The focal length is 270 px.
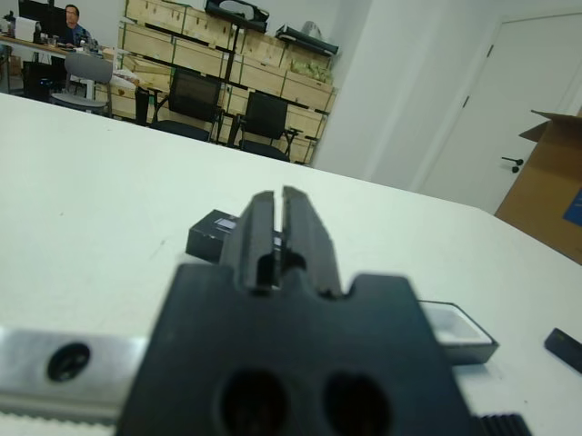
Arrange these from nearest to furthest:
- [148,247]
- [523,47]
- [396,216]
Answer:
[148,247]
[396,216]
[523,47]

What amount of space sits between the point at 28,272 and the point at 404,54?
2987 millimetres

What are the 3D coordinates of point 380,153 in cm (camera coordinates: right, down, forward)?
(107.0, -68.6, 278.5)

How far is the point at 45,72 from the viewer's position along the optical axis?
2409 mm

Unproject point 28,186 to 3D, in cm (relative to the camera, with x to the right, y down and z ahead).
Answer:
(-24.9, -3.3, 26.4)

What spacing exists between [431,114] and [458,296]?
2868 millimetres

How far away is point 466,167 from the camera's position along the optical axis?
7.522ft

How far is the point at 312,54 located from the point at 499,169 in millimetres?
1875

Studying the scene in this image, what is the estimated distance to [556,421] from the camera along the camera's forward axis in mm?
182

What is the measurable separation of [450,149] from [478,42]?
0.960m

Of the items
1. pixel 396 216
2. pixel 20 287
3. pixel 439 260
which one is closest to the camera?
pixel 20 287

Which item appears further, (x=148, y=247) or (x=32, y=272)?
(x=148, y=247)

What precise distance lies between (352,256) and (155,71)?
2.672m

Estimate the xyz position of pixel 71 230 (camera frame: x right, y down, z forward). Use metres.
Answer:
(-0.174, 0.009, 0.225)

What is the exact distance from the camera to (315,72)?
2.611m

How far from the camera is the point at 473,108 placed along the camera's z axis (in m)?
2.338

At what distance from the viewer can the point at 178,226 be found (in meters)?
0.275

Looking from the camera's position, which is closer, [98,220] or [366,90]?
[98,220]

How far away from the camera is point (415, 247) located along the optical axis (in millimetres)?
407

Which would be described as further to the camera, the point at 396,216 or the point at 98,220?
the point at 396,216

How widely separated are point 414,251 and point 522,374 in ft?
0.637

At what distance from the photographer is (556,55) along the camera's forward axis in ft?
5.559

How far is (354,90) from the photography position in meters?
2.518
